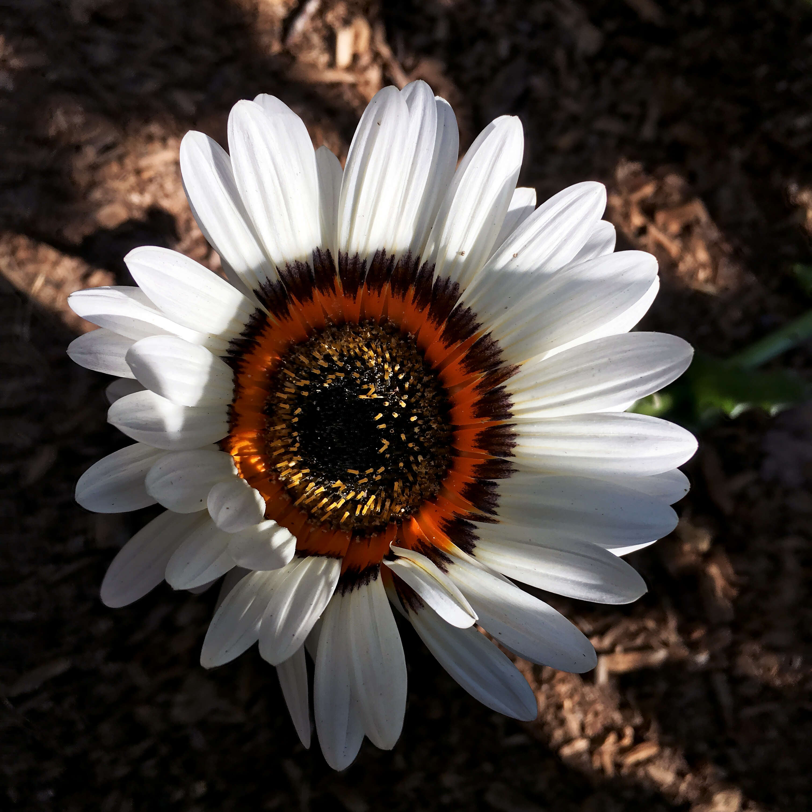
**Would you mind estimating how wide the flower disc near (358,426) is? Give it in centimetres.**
2.2 centimetres

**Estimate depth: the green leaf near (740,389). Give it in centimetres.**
12.8 centimetres

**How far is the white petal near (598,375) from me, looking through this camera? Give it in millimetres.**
103 millimetres

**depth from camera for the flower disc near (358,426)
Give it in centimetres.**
12.0 centimetres

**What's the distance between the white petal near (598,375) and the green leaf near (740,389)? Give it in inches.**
1.3 inches

